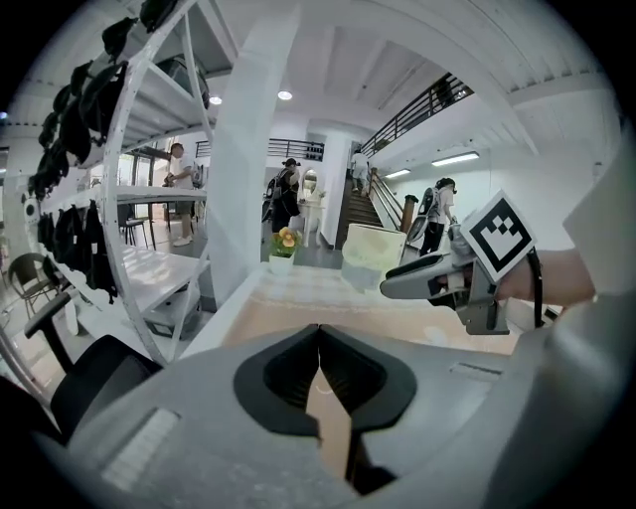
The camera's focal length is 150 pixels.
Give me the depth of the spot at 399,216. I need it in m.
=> 3.128
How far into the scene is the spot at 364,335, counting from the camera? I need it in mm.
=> 85
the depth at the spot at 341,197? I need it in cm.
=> 257.5
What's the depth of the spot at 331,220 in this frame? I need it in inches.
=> 118.6
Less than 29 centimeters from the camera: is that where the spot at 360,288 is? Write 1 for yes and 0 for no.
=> 0
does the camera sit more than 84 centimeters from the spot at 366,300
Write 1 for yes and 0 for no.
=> 0
